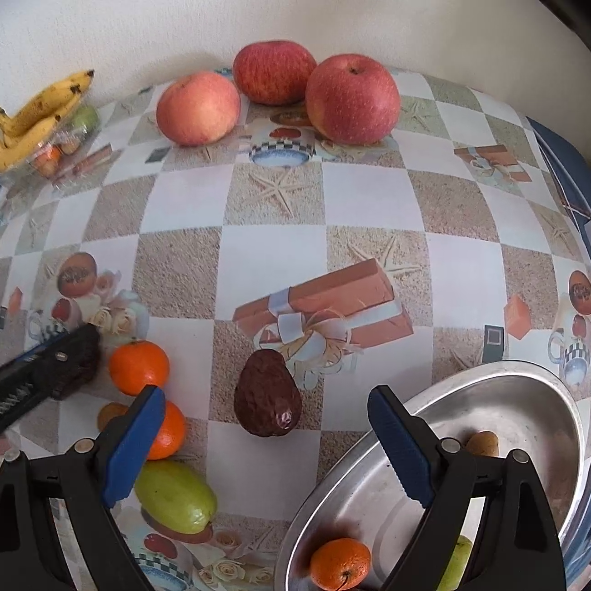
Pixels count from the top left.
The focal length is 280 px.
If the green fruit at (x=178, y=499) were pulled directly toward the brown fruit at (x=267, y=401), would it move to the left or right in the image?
Right
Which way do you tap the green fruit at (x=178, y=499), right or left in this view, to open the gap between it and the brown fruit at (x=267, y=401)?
Left
